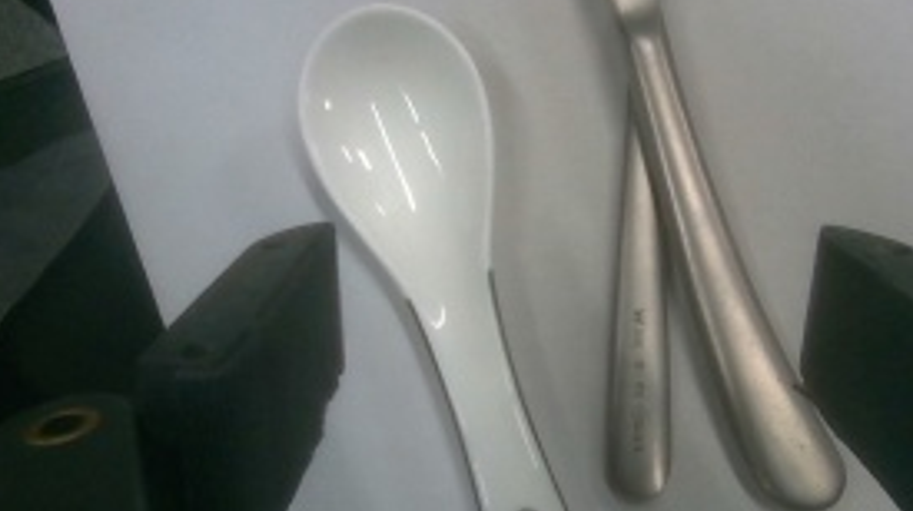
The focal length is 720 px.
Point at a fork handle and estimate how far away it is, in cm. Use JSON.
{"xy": [642, 369], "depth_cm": 15.2}
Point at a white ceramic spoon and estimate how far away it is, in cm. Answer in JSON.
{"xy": [410, 154], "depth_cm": 16.3}
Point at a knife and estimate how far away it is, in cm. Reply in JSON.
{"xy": [685, 204], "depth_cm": 16.2}
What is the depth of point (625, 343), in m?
0.154
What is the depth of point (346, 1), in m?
0.195
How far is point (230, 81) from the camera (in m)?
0.188
